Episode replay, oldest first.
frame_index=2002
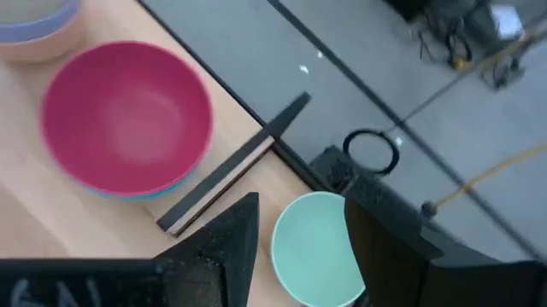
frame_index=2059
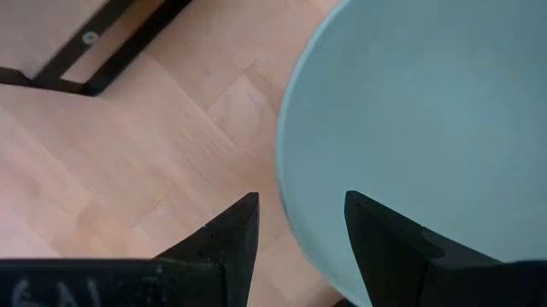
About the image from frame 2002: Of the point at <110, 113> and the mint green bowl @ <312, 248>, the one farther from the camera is the mint green bowl @ <312, 248>.
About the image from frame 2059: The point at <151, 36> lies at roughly 0.17 meters from the camera.
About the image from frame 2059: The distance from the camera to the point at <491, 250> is 0.16 meters.
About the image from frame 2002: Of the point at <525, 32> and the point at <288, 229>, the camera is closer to the point at <288, 229>.
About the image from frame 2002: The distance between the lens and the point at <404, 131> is 1.72 meters.
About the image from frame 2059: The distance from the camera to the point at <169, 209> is 0.18 meters.
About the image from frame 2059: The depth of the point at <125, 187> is 0.18 meters.
